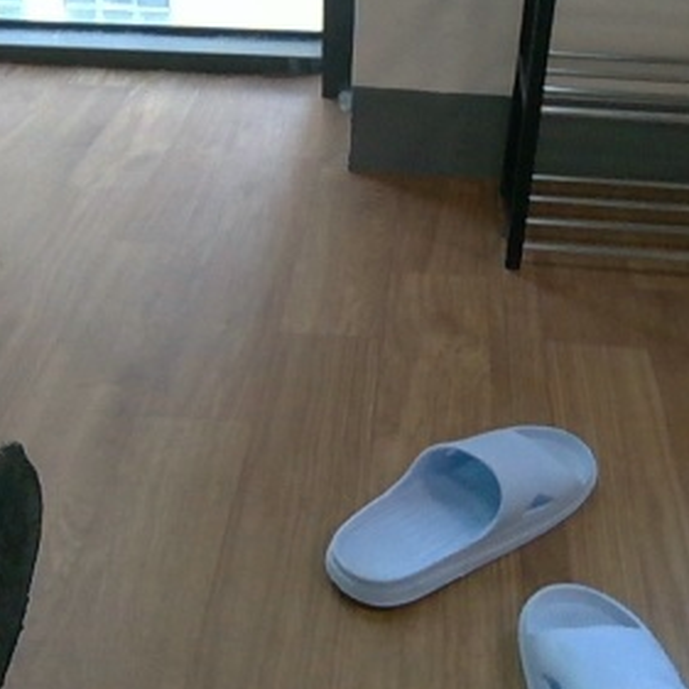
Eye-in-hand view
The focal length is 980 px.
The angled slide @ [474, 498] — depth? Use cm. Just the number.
73.9
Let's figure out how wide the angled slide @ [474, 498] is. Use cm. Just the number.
9.5
